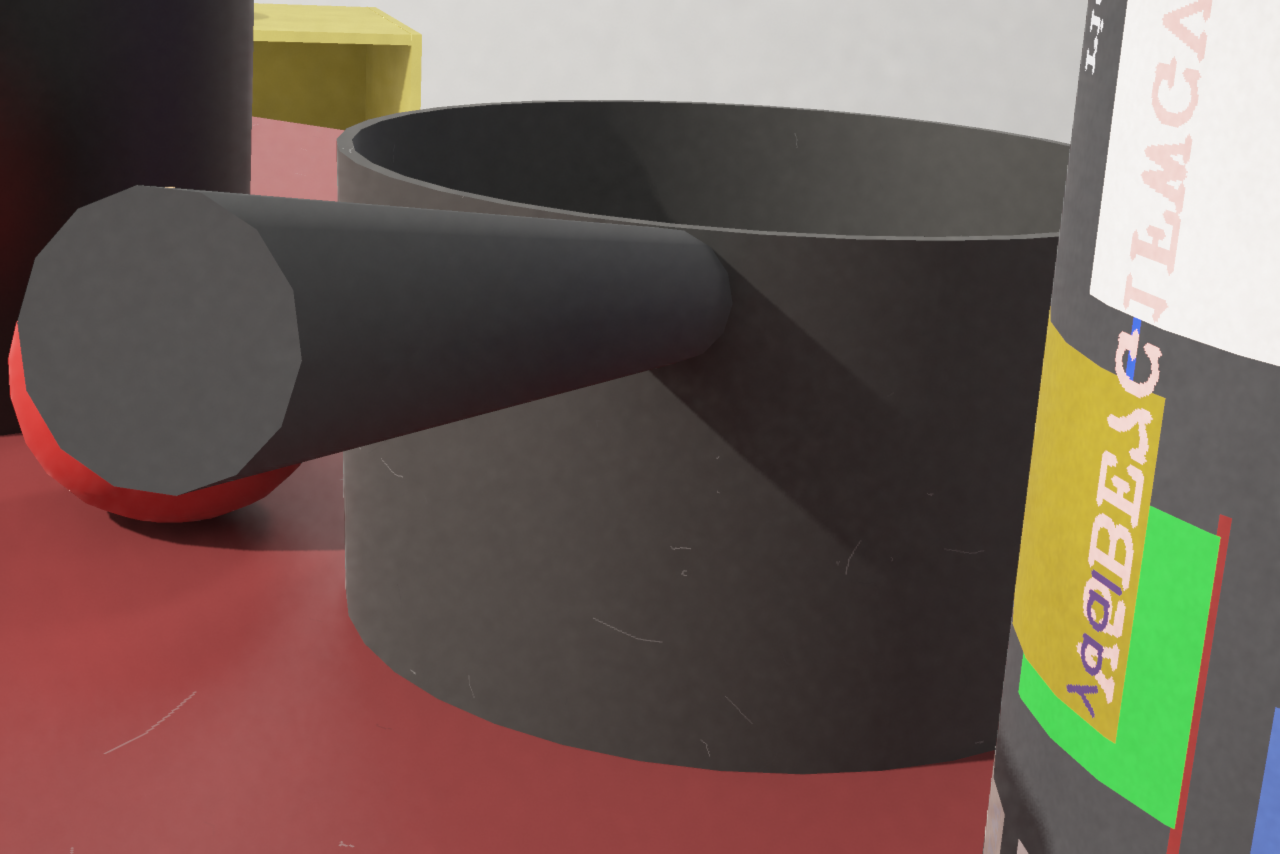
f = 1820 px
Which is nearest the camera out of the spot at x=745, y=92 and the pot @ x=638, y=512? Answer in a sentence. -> The nearer to the camera, of the spot at x=745, y=92 and the pot @ x=638, y=512, is the pot @ x=638, y=512.
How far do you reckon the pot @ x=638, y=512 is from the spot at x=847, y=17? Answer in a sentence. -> The Euclidean distance from the pot @ x=638, y=512 to the spot at x=847, y=17 measures 124.8 inches.
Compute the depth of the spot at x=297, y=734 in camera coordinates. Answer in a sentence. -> Looking through the camera, the spot at x=297, y=734 is about 12.6 inches away.
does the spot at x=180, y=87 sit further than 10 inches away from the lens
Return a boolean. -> true
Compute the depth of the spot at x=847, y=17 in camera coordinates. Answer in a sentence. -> In camera coordinates, the spot at x=847, y=17 has a depth of 132.1 inches.
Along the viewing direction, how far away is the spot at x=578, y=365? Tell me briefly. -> The depth of the spot at x=578, y=365 is 8.1 inches.
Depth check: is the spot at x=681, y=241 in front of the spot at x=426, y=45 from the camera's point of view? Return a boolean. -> true
